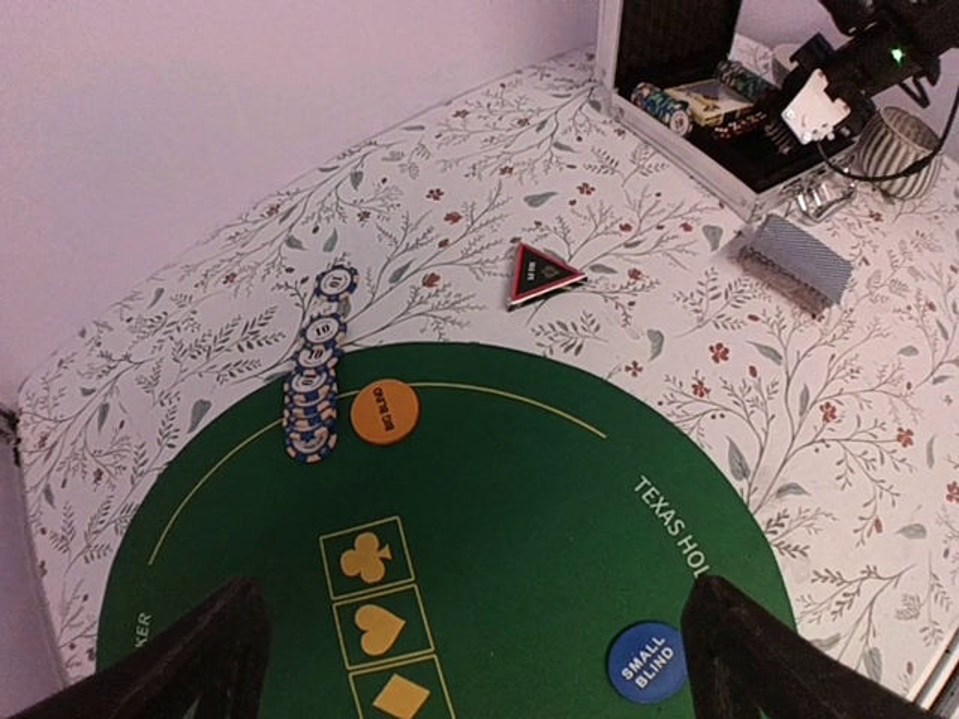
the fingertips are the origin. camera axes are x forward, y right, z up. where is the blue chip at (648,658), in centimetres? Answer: (14.9, 9.7, -12.1)
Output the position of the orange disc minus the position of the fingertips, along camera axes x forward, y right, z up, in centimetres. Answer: (25.4, -6.3, 1.0)
